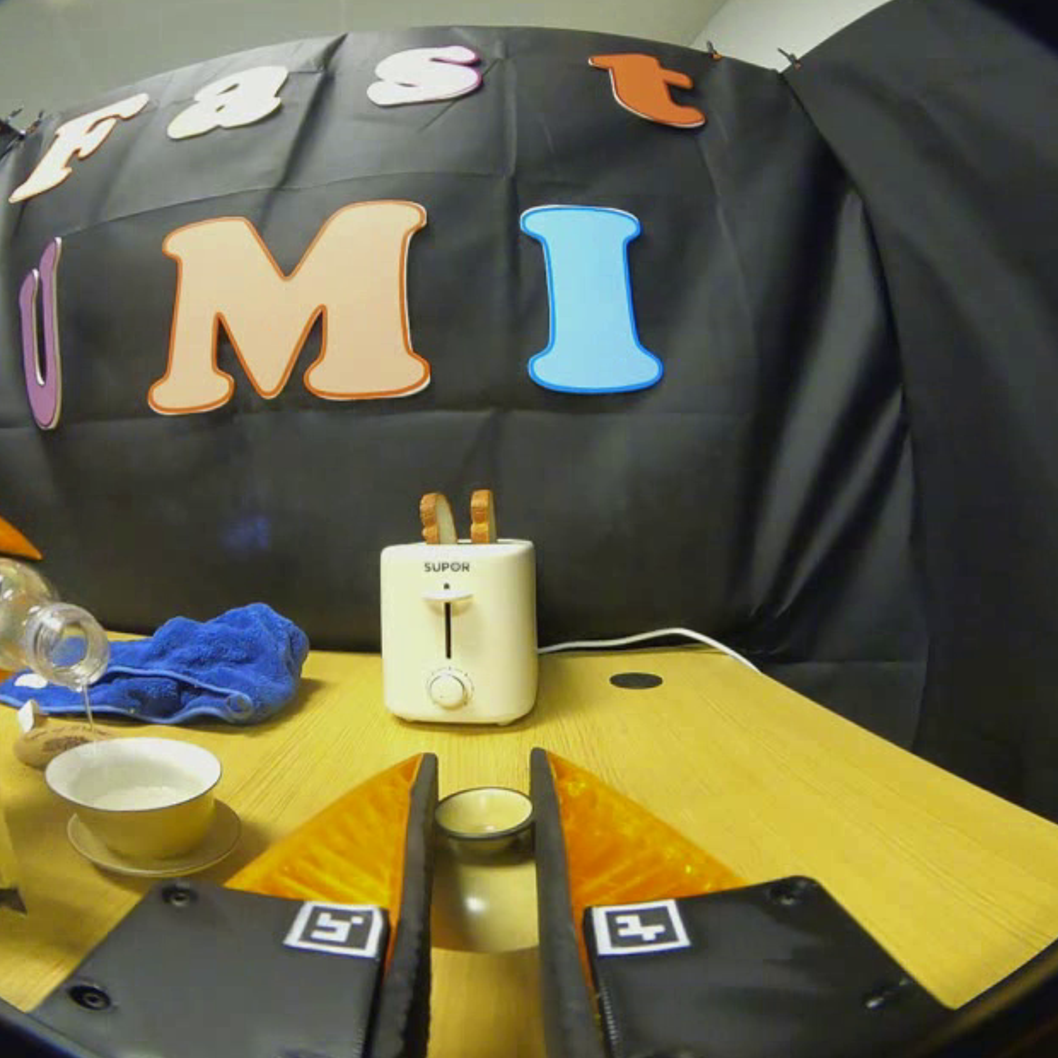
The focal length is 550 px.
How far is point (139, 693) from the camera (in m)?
0.375
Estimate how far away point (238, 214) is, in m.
0.644
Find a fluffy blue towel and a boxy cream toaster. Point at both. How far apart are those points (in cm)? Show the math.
Fluffy blue towel: pixel (212, 668), depth ~ 43.7 cm
Boxy cream toaster: pixel (456, 582), depth ~ 43.8 cm
Gap across the image ~ 24.5 cm
Depth gap = 43.8 - 43.7 = 0.1 cm
Distance = sqrt(gap across the image**2 + depth gap**2) = sqrt(24.5**2 + 0.1**2) = 24.5 cm
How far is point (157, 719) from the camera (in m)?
0.377
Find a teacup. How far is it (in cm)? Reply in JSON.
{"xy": [137, 784], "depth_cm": 20.4}
